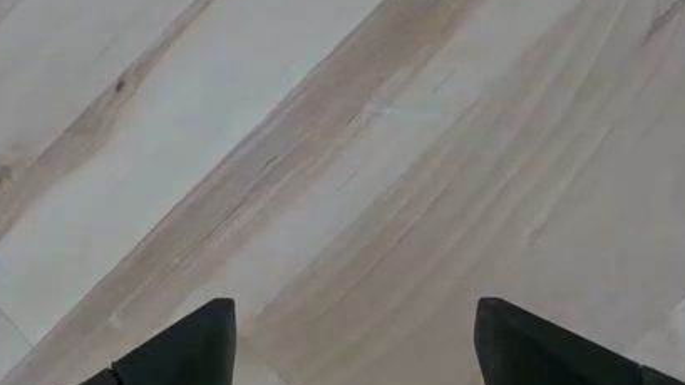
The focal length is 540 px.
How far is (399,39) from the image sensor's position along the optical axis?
0.631 feet

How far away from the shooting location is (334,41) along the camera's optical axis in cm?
19.2

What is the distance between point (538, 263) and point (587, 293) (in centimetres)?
1.9

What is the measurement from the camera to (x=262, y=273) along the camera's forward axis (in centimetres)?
18.4

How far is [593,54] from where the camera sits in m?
0.192

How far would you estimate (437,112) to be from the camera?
190mm

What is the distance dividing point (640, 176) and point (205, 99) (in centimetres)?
15.0

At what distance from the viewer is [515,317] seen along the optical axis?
0.313 feet

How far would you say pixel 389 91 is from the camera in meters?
0.191

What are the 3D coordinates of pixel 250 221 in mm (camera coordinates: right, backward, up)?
(-32, -186, -10)

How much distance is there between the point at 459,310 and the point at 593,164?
67 mm

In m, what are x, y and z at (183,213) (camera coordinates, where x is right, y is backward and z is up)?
(-0.056, -0.186, -0.007)

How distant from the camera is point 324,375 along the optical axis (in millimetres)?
181

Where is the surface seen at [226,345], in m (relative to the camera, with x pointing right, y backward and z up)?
(-0.021, -0.093, -0.027)

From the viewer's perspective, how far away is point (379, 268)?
0.605ft

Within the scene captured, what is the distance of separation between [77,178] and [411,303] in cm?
12.5

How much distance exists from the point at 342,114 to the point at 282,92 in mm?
22

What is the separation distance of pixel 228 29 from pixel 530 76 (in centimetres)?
10.5
